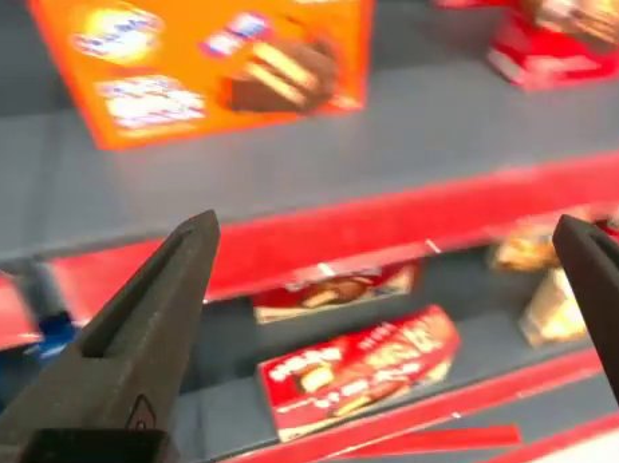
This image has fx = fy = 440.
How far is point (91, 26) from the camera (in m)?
0.23
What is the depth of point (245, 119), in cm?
31.7
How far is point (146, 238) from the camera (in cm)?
24.7
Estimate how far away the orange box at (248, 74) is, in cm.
28.5
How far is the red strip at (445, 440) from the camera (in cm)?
67.4
